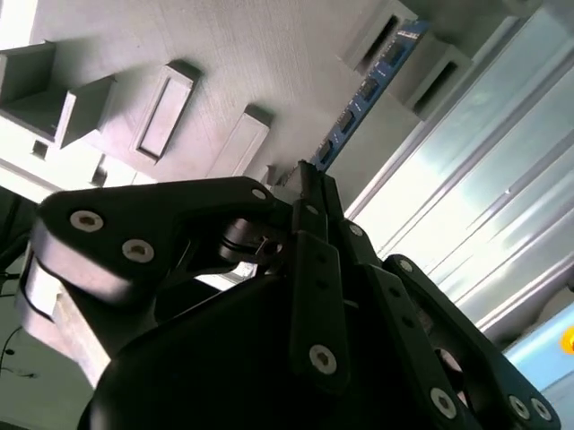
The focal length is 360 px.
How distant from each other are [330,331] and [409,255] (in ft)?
0.675

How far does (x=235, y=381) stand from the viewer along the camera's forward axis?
0.205 ft

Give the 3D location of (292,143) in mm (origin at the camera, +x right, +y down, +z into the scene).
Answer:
(4, -41, 215)

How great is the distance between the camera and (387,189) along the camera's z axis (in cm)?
23.6

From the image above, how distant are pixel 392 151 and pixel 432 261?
0.099 metres

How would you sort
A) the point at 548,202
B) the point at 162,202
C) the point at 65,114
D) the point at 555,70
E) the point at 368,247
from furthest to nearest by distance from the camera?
1. the point at 548,202
2. the point at 555,70
3. the point at 65,114
4. the point at 368,247
5. the point at 162,202

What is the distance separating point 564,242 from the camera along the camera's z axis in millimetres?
252

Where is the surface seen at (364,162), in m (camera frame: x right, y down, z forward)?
(0.049, -0.031, 0.220)

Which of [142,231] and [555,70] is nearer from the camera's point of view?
[142,231]

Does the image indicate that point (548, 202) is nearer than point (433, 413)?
No

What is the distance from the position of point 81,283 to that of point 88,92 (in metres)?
0.143

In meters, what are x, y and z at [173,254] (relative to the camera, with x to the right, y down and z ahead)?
(-0.025, 0.010, 0.080)

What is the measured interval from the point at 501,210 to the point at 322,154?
0.151 meters

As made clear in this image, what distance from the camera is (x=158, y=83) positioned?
0.618ft

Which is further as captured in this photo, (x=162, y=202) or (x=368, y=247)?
(x=368, y=247)

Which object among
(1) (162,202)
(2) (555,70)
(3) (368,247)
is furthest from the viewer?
(2) (555,70)

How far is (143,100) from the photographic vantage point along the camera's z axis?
20.5 centimetres

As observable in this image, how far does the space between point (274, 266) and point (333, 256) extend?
1.8 cm

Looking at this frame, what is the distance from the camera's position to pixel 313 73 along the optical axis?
0.194 meters

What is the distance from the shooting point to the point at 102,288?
0.070 metres

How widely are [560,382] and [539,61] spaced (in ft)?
0.804

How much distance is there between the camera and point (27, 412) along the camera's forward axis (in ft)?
5.528

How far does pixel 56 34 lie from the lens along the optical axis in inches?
7.42
